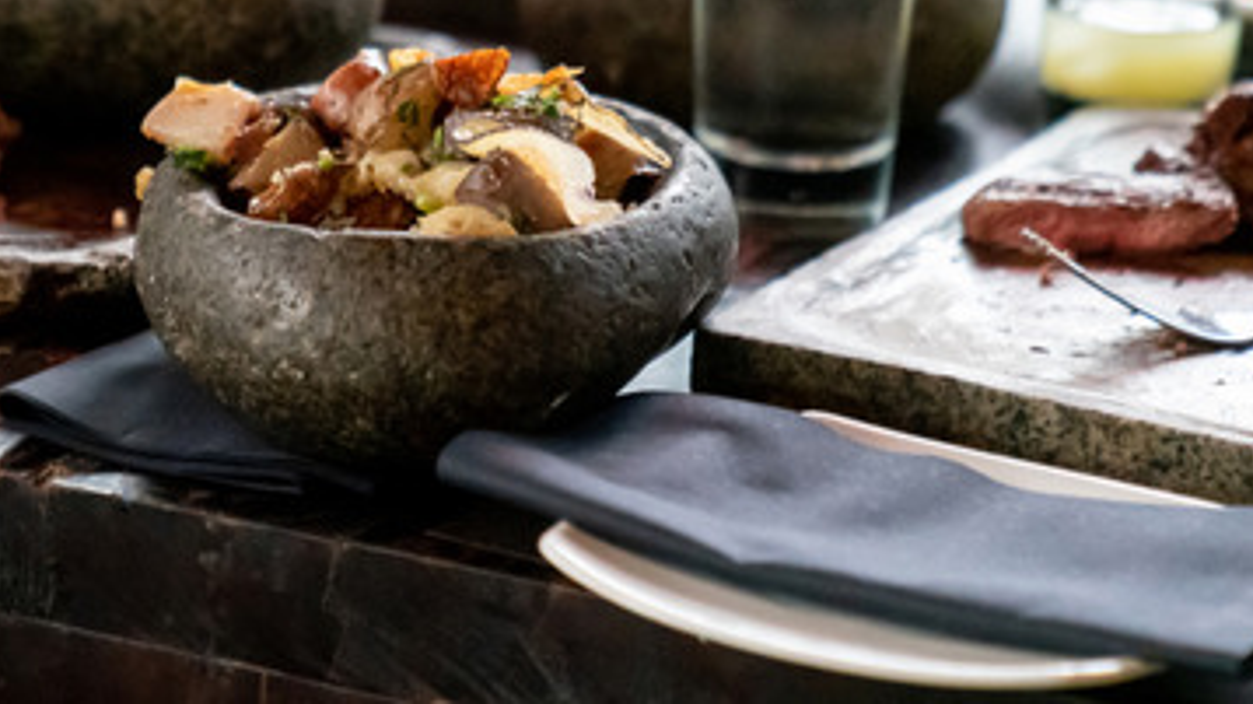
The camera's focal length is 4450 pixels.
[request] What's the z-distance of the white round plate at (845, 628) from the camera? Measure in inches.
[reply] Roughly 38.7 inches.
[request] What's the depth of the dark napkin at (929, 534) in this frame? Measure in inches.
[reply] The depth is 39.9 inches.
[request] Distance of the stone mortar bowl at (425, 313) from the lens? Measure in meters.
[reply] 1.035 meters, roughly.
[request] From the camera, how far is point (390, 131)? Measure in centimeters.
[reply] Looks like 109.1 centimeters.
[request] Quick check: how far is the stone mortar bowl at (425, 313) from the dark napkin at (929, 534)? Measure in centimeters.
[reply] I'd say 12.5 centimeters.
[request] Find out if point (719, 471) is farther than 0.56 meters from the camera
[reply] Yes
